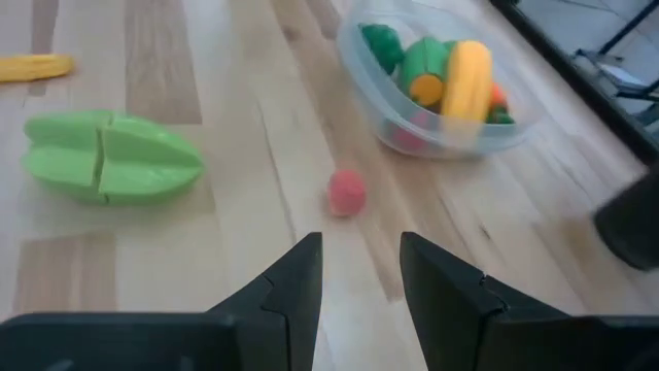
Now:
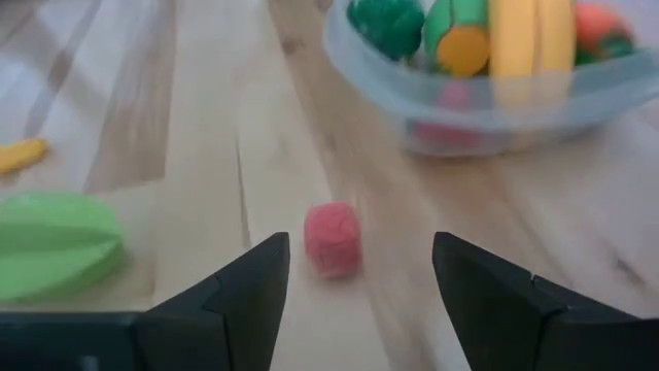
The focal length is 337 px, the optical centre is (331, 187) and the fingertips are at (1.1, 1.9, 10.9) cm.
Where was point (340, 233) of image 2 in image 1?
[359, 189]
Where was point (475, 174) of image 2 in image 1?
[417, 167]
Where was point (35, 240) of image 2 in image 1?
[151, 155]
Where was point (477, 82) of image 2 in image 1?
[432, 111]
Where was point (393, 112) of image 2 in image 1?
[381, 112]
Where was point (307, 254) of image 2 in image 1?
[333, 198]
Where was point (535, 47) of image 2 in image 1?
[470, 103]
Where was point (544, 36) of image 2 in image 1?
[475, 98]
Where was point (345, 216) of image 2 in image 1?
[360, 179]
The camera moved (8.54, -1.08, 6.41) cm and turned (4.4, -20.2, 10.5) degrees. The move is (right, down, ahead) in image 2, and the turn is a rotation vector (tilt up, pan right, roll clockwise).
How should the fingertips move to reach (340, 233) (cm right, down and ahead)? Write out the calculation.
Same point in image 1: (359, 189)
Lens distortion: small
Without the rotation = (359, 189) rotated by (-4.4, 20.2, -10.5) degrees = (490, 199)
Disparity in x = 490 − 340 = 150 px
Pixels from centre = 490 − 331 = 159 px
Depth = (focal length × move right − pixels from centre × move ahead) ÷ disparity = (337 × 8.54 − 159 × 6.41) ÷ 150 = (2877.98 − 1019.19) ÷ 150 = 1858.79 ÷ 150 = 12.4 cm
Right of the camera = (x − centre x) × depth ÷ focal length = (340 − 331) × 12.4 ÷ 337 = 0.3 cm
Down from the camera = (y − centre y) × depth ÷ focal length = (233 − 187) × 12.4 ÷ 337 = 1.7 cm
From the fingertips = (right, down, depth) − fingertips = (0.3, 1.7, 12.4) − (1.1, 1.9, 10.9) = (-0.8, -0.2, 1.5) cm
Between the fingers? maybe
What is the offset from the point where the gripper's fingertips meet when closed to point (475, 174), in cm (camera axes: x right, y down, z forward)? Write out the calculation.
Same point in image 1: (417, 167)
Lens distortion: small
Without the rotation = (417, 167) rotated by (-4.4, 20.2, -10.5) degrees = (557, 162)
Disparity in x = 557 − 475 = 82 px
Pixels from centre = 557 − 331 = 226 px
Depth = (focal length × move right − pixels from centre × move ahead) ÷ disparity = (337 × 8.54 − 226 × 6.41) ÷ 82 = (2877.98 − 1448.66) ÷ 82 = 1429.32 ÷ 82 = 17.4 cm
Right of the camera = (x − centre x) × depth ÷ focal length = (475 − 331) × 17.4 ÷ 337 = 7.4 cm
Down from the camera = (y − centre y) × depth ÷ focal length = (174 − 187) × 17.4 ÷ 337 = -0.7 cm
From the fingertips = (right, down, depth) − fingertips = (7.4, -0.7, 17.4) − (1.1, 1.9, 10.9) = (6.3, -2.6, 6.5) cm
Between the fingers? no
